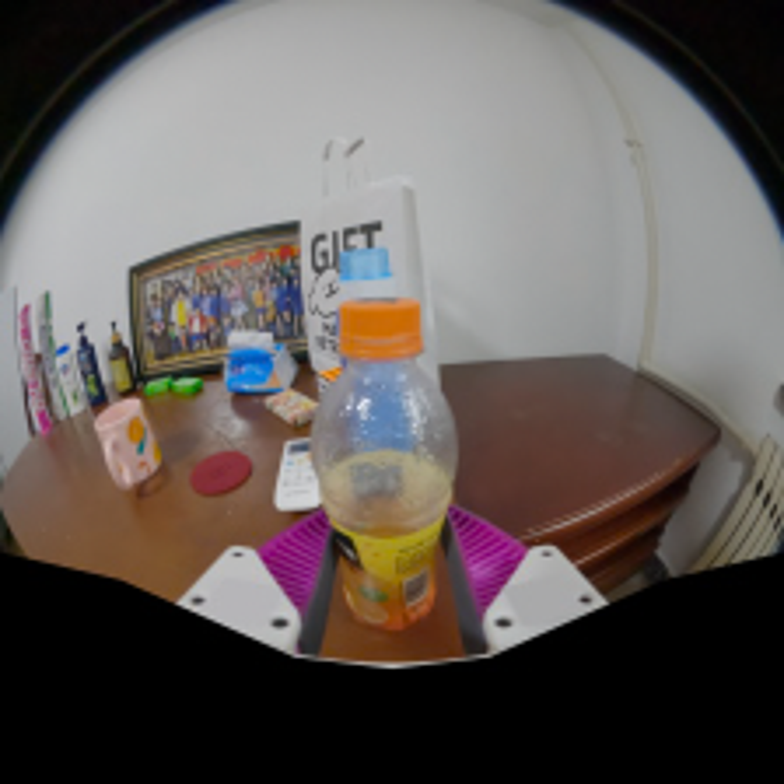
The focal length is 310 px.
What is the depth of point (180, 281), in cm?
63.1
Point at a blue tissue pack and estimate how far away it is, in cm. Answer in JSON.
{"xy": [253, 362], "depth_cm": 57.1}
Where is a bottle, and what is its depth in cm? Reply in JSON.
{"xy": [386, 474], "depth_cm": 9.8}
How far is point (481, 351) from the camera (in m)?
0.863
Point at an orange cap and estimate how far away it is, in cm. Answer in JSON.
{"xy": [383, 330], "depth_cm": 9.3}
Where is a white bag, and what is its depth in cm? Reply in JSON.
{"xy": [369, 211], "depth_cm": 38.9}
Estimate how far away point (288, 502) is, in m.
0.273
